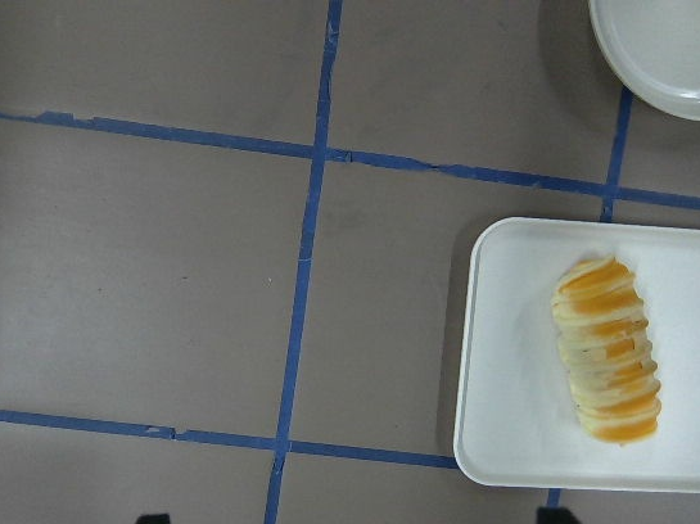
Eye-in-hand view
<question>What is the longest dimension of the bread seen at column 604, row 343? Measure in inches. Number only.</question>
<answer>5.7</answer>
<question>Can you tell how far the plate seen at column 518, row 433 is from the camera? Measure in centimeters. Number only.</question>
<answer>49.8</answer>
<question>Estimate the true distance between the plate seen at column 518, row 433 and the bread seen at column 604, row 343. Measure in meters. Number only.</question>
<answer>0.102</answer>
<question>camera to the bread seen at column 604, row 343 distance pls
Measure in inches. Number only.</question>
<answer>17.9</answer>
